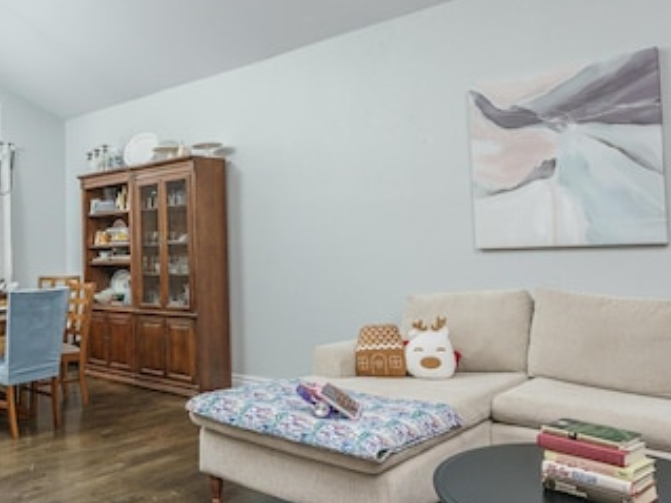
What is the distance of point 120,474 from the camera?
2.86m

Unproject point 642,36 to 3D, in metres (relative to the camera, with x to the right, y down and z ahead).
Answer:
(1.45, -1.03, 3.14)

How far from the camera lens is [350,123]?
408 centimetres

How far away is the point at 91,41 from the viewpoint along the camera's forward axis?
15.1 ft

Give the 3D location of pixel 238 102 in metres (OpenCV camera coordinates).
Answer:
(-0.76, -1.15, 4.63)

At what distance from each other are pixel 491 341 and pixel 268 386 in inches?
47.9

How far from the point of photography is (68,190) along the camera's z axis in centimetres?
599

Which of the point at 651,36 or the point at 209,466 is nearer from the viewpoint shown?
the point at 209,466

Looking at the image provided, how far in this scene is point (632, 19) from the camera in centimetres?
316

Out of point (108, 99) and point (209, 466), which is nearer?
point (209, 466)

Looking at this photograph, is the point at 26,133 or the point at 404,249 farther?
the point at 26,133

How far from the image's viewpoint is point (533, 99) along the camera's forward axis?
3.40 metres

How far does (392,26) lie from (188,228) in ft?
6.55

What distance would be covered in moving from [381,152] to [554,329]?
153 centimetres

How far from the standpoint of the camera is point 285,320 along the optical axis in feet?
14.5

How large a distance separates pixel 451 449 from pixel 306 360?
1.96m

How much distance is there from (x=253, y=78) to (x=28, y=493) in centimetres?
317

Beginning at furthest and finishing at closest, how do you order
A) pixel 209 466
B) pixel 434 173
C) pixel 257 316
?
pixel 257 316
pixel 434 173
pixel 209 466

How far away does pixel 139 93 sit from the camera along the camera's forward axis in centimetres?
522

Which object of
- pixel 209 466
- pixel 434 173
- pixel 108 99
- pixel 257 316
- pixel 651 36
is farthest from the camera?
pixel 108 99

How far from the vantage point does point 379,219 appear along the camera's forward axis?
397 cm

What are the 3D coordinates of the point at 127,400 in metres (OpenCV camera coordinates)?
(-1.54, 1.09, 4.31)

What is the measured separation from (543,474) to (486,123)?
226 centimetres
